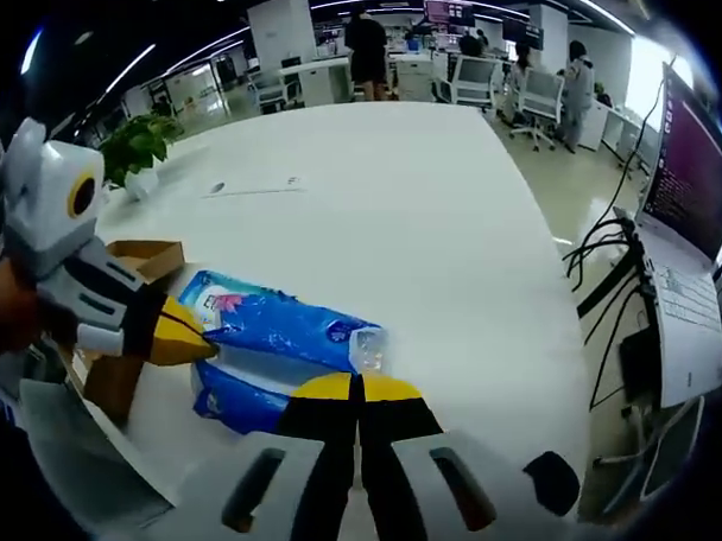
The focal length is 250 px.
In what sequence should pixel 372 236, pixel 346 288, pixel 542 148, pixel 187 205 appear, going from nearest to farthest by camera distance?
pixel 346 288
pixel 372 236
pixel 187 205
pixel 542 148

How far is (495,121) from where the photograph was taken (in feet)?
8.055

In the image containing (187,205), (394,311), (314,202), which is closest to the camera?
(394,311)

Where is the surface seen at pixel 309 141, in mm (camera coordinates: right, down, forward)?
(-139, -349, 604)

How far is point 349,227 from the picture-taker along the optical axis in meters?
0.373

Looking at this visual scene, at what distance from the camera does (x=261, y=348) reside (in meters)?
0.130

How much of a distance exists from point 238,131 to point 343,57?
4.452 meters

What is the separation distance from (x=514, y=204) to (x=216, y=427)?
54.9cm

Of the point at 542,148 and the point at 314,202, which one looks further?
the point at 542,148

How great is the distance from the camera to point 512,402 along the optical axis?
0.196 metres

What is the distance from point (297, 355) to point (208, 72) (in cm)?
681.6

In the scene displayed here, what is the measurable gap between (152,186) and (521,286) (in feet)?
3.555

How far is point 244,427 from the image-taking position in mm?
116

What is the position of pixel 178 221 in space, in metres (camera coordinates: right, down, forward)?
(-0.428, -0.113, 0.466)

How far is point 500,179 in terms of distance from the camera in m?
0.417

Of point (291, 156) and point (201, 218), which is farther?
point (291, 156)

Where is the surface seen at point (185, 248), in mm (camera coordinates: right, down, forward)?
(-339, -40, 397)

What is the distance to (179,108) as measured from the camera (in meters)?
4.086

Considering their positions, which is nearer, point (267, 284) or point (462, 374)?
point (462, 374)

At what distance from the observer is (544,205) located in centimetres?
144.6

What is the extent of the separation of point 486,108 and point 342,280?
2.580 metres

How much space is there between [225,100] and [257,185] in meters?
5.684

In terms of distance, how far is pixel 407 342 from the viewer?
0.257 metres
